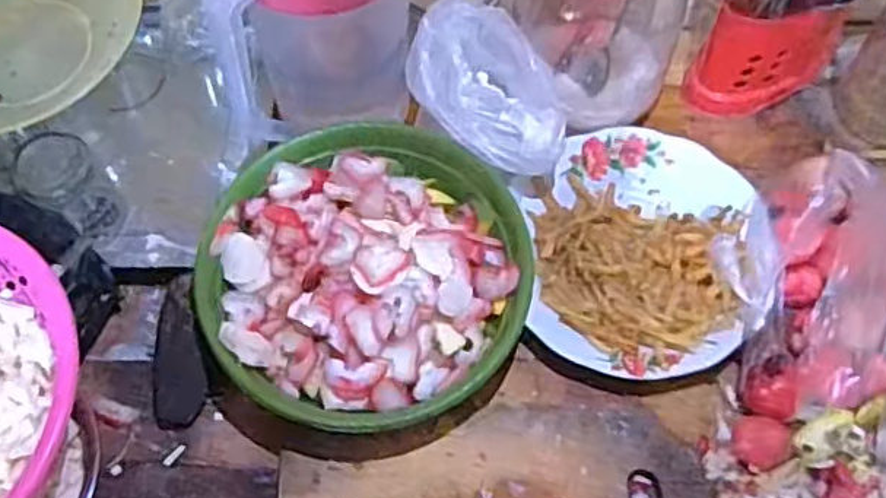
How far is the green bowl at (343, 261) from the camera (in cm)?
64.3
